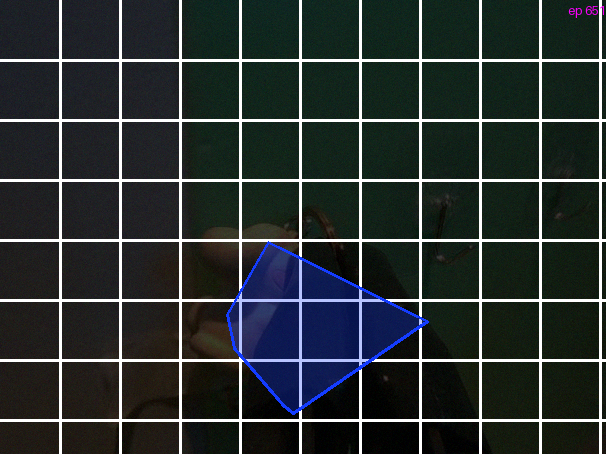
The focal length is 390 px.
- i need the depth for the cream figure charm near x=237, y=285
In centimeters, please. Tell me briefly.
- The cream figure charm near x=237, y=285 sits about 11.6 cm away.
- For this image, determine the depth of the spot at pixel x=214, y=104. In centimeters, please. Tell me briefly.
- Close to 11.4 cm.
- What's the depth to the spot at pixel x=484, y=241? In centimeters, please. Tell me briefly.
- Somewhere near 21.2 cm.
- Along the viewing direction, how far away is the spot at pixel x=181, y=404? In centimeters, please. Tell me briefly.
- That's 14.6 cm.
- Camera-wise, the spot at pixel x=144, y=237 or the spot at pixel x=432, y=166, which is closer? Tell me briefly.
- The spot at pixel x=144, y=237 is closer to the camera.
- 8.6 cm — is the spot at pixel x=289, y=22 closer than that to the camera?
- No.
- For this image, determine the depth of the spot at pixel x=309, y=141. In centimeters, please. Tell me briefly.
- Close to 13.2 cm.
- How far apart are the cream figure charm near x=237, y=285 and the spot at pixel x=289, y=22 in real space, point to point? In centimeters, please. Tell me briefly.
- Roughly 8.1 cm.
